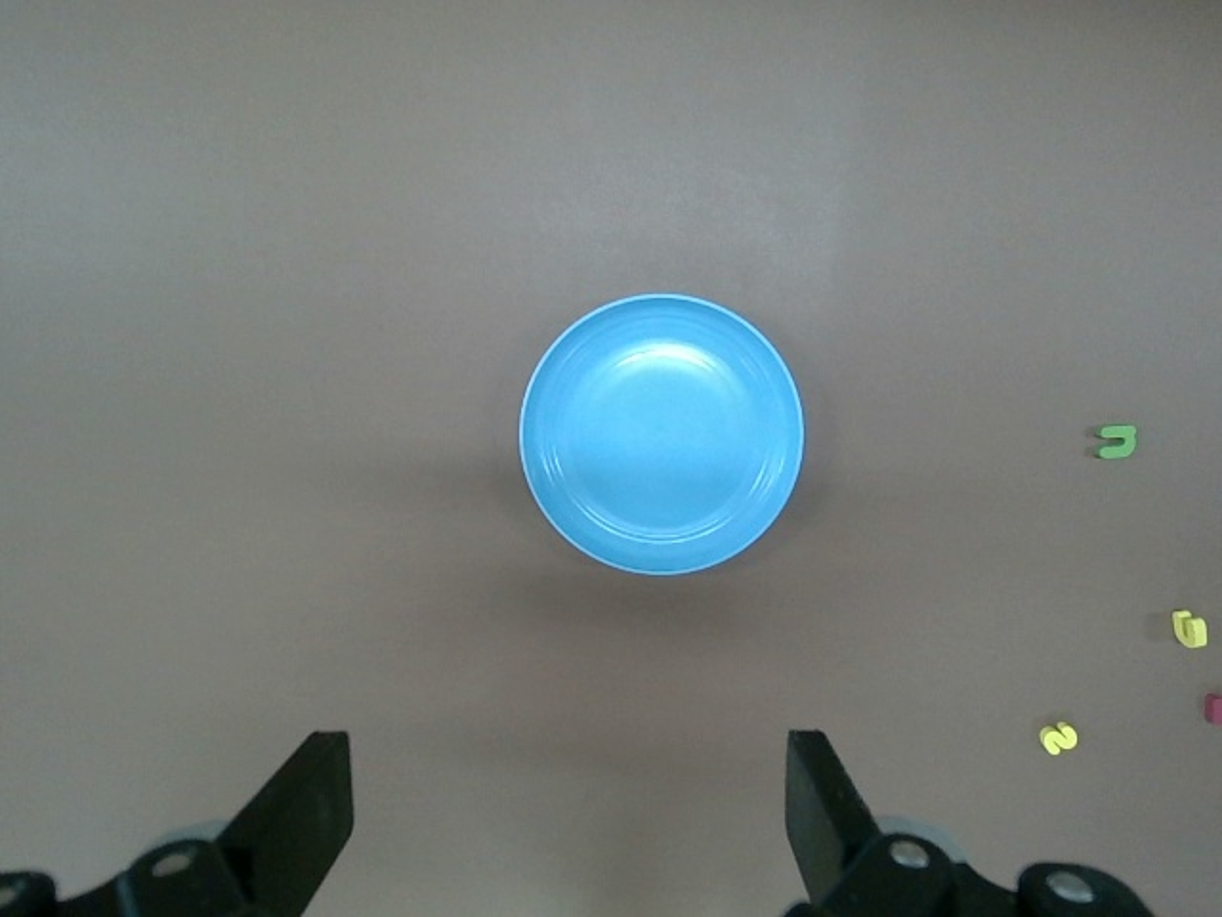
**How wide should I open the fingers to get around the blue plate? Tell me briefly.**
My estimate is 19.7 cm.

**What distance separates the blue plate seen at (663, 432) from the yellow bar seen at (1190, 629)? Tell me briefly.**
It comes to 41.2 cm.

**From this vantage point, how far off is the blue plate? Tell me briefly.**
About 53.2 cm from the camera.

